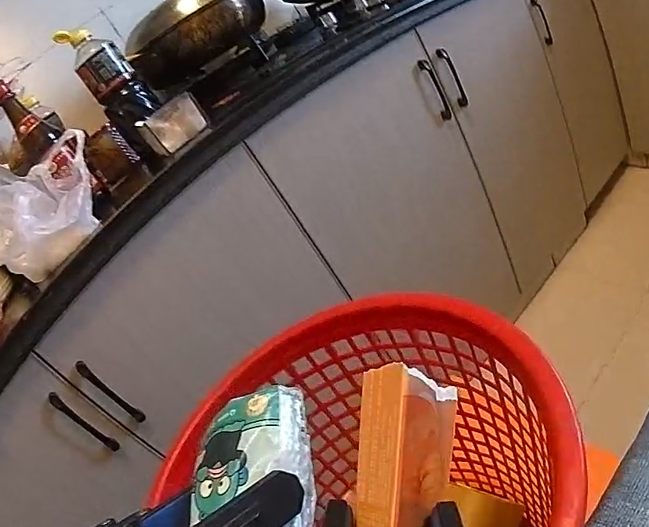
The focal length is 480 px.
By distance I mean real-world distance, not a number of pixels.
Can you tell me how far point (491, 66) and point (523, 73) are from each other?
0.122 meters

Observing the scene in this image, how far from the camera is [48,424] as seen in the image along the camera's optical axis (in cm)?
53.7

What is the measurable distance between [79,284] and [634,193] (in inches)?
58.05

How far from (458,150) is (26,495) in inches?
36.72

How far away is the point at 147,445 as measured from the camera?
24.57 inches

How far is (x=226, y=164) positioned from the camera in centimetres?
64.4

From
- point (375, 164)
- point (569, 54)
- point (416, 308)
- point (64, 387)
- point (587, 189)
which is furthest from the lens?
point (587, 189)

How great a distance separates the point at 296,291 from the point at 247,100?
302 mm

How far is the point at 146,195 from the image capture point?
0.583 m

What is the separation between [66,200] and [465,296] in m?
0.775

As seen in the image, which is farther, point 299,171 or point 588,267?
point 588,267

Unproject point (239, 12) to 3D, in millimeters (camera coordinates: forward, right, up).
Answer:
(817, -169, 487)

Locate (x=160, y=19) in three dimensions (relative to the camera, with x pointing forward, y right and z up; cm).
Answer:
(77.8, -30.8, 47.0)

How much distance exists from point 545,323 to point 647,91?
832 millimetres

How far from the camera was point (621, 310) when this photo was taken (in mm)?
986

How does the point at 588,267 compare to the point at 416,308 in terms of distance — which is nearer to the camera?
the point at 416,308

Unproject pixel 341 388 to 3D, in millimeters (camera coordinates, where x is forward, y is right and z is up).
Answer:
(270, 9, -72)

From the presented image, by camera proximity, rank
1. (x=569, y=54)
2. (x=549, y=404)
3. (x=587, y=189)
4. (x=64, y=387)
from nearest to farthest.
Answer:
1. (x=549, y=404)
2. (x=64, y=387)
3. (x=569, y=54)
4. (x=587, y=189)

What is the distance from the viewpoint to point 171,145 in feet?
2.109

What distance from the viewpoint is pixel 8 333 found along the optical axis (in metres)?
0.500

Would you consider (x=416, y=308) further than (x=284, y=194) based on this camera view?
No

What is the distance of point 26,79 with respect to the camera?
2.893ft

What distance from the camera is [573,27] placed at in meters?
1.066
